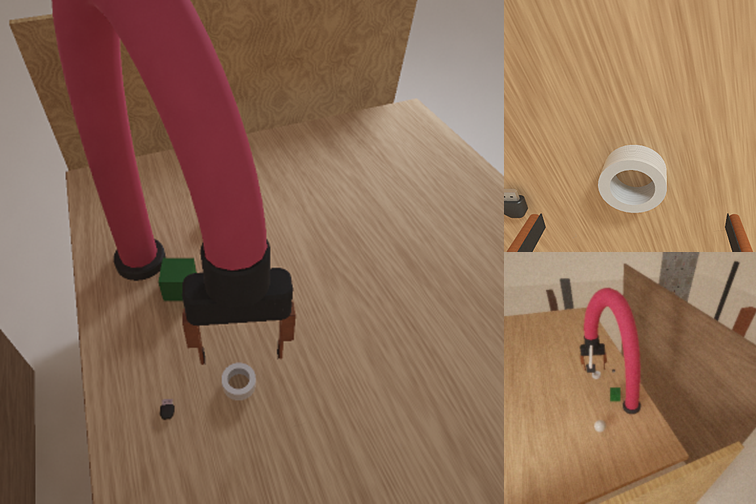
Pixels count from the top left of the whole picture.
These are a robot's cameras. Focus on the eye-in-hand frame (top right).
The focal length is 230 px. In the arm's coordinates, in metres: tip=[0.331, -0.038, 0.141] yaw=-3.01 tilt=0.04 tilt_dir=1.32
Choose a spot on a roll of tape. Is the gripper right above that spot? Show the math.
Roll of tape: at (628, 193)
Going straight down, the gripper lands at: (643, 160)
Error right in the image ~ -0.012 m
Error up in the image ~ -0.025 m
Image right, in the arm's axes = (cos(yaw), sin(yaw)) = (cos(-3.01), sin(-3.01)) = (-0.991, -0.131)
Image up, in the arm's axes = (-sin(yaw), cos(yaw)) = (0.131, -0.991)
Move = error right * image right + error up * image up = -0.012 * (-0.991, -0.131) + (-0.025) * (0.131, -0.991) = (0.009, 0.026) m
Target = tip + move = (0.331, -0.038) + (0.009, 0.026) = (0.340, -0.012) m
Length of the move = sqrt(0.009**2 + 0.026**2) = 0.028 m
Lined up (within 0.02 m)? 0.028 >= 0.02, so no
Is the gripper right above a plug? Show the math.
Plug: at (512, 203)
Going straight down, the gripper lands at: (643, 160)
Error right in the image ~ -0.105 m
Error up in the image ~ -0.036 m
Image right, in the arm's axes = (cos(yaw), sin(yaw)) = (cos(-3.01), sin(-3.01)) = (-0.991, -0.131)
Image up, in the arm's axes = (-sin(yaw), cos(yaw)) = (0.131, -0.991)
Move = error right * image right + error up * image up = -0.105 * (-0.991, -0.131) + (-0.036) * (0.131, -0.991) = (0.099, 0.049) m
Target = tip + move = (0.331, -0.038) + (0.099, 0.049) = (0.430, 0.011) m
Length of the move = sqrt(0.099**2 + 0.049**2) = 0.110 m
Lined up (within 0.02 m)? 0.110 >= 0.02, so no
